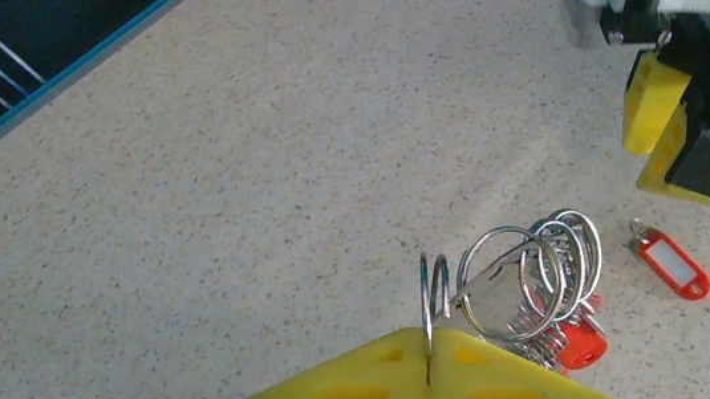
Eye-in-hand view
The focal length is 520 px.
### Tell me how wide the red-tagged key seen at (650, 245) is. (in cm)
2.3

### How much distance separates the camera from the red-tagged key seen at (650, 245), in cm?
33.1

